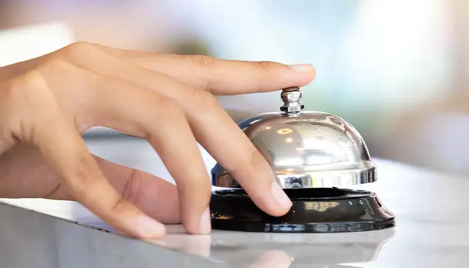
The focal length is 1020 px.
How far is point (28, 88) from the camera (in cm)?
44.1
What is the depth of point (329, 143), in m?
0.47
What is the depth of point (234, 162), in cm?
45.3
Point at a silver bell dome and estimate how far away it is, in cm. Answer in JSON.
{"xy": [305, 147], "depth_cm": 46.6}
